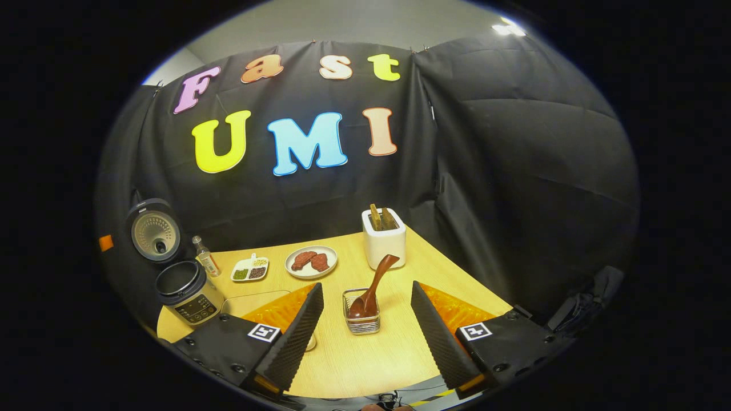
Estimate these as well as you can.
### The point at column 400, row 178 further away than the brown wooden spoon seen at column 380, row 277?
yes

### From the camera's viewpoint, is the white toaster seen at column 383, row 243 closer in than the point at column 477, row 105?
yes

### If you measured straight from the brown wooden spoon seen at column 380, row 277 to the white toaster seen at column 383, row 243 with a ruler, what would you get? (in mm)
~177 millimeters

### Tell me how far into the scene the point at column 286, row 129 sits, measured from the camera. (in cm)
~72.8 centimeters

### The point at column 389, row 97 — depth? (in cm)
~90.6 centimeters

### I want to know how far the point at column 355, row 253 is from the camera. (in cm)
~69.9 centimeters

